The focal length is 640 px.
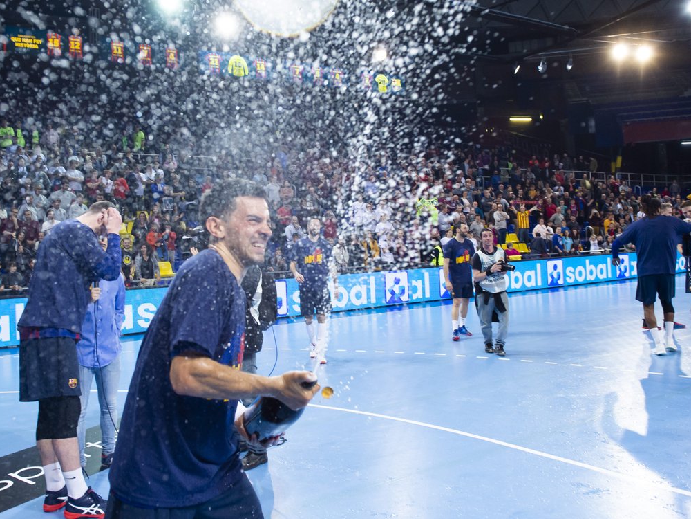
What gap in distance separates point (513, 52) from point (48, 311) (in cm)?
2912

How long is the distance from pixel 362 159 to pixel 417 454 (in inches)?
822

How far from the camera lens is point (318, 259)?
8878 millimetres

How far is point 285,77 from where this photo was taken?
22.2m

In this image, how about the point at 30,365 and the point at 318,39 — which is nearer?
the point at 30,365

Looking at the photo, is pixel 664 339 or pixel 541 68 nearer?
pixel 664 339

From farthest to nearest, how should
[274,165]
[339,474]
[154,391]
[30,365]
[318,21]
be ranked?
[318,21]
[274,165]
[339,474]
[30,365]
[154,391]

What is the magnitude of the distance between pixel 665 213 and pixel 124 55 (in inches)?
640

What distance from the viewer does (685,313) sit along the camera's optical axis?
12.5 meters

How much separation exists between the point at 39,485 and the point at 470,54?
1081 inches

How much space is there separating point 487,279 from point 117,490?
7.26 m

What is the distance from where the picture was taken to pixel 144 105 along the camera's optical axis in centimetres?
2095

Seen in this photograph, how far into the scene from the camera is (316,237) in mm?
8697

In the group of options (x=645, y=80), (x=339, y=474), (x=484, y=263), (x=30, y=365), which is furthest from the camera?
(x=645, y=80)

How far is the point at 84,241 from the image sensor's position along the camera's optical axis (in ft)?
12.4

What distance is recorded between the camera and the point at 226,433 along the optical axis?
216cm

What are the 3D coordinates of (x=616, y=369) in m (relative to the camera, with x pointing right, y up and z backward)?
(3.22, -1.30, -7.64)

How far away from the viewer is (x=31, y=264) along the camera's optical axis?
42.2ft

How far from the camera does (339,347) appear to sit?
1019 centimetres

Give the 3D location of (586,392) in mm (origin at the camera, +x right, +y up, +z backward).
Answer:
(2442, -1349, -6524)

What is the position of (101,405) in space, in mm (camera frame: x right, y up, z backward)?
(-1872, -1120, -4863)

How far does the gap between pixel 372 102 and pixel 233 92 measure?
7.82 metres
